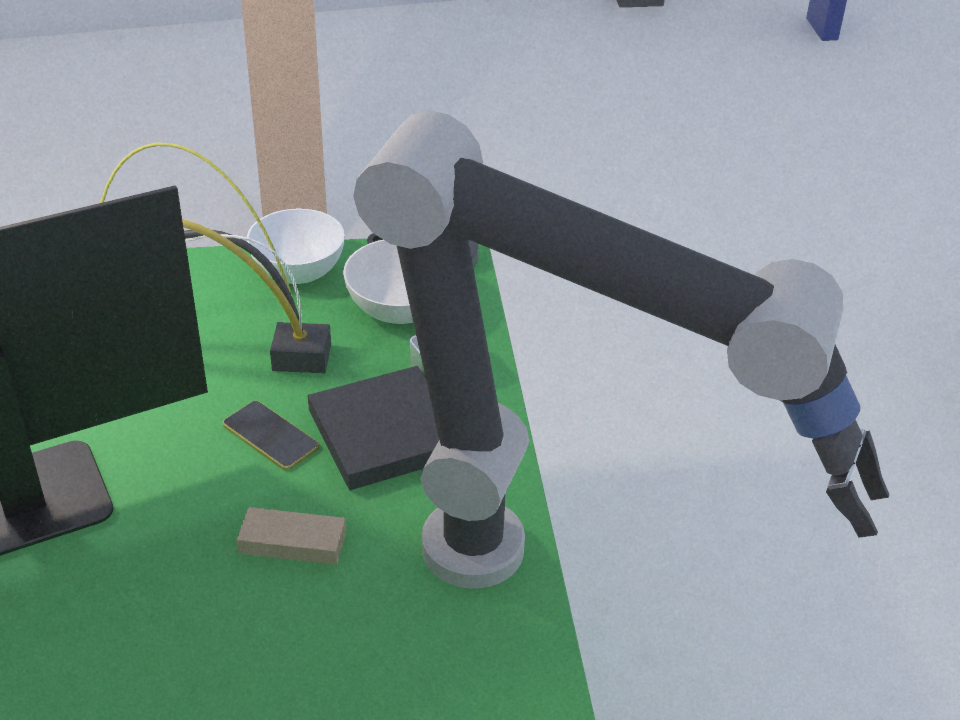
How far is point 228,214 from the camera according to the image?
11.928 feet

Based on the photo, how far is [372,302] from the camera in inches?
80.91

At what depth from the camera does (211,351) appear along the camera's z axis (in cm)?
206.8

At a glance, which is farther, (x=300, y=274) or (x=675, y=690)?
(x=675, y=690)

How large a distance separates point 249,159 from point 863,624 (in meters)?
2.21

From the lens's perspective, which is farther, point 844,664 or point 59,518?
point 844,664

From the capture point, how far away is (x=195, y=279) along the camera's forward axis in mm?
2208

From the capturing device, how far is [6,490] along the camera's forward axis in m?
1.75

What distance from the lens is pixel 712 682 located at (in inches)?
98.09

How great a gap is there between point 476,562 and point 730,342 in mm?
516

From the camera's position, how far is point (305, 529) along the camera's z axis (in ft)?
5.75

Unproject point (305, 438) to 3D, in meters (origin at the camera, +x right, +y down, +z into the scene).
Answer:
(-0.255, 0.115, 1.912)

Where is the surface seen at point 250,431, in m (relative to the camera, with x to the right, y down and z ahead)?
(-0.337, 0.105, 1.920)

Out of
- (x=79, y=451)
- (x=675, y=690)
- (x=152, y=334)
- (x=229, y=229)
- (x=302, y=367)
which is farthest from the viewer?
(x=229, y=229)

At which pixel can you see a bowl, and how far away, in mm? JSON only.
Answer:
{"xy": [300, 242], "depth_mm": 2266}

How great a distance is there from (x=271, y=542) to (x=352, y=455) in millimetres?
187

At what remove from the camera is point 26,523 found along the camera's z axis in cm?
177.1

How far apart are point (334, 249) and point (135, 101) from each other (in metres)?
2.13
